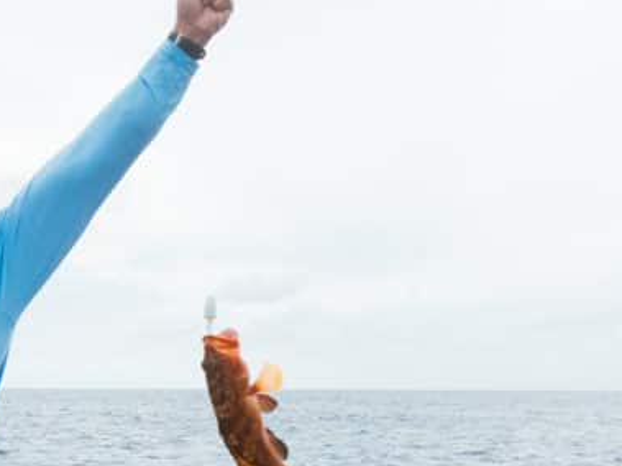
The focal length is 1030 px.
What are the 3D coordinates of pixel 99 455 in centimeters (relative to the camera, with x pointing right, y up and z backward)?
(-773, -819, -3698)

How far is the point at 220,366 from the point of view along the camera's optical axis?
11.2ft

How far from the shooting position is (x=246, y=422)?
3.41m

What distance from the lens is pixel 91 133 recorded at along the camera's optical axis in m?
2.66

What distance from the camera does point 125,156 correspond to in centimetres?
267

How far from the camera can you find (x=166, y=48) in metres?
2.76

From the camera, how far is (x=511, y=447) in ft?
156

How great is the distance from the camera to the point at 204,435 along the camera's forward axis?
52.4 meters

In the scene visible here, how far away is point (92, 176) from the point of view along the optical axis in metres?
2.65

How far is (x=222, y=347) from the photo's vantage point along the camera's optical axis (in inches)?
137
